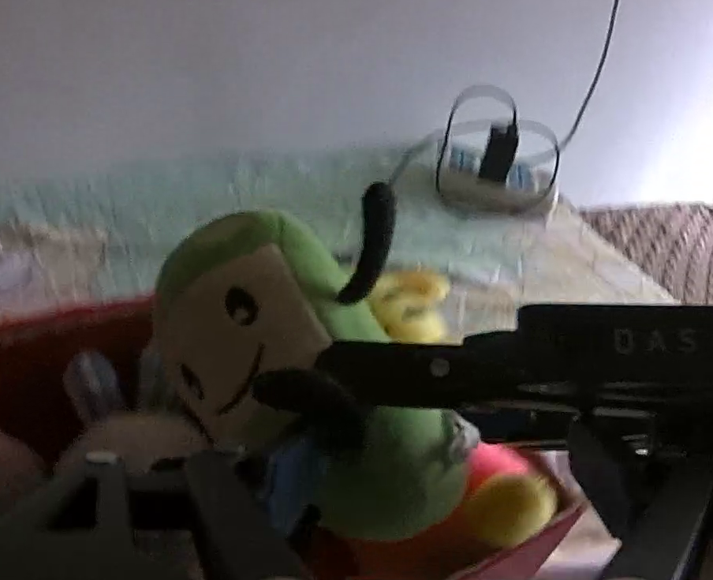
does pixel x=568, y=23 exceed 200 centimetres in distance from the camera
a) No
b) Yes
a)
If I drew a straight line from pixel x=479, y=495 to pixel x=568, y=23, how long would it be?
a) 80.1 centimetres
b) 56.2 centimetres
a)
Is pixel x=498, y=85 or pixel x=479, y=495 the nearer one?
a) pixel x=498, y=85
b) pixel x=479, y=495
b)
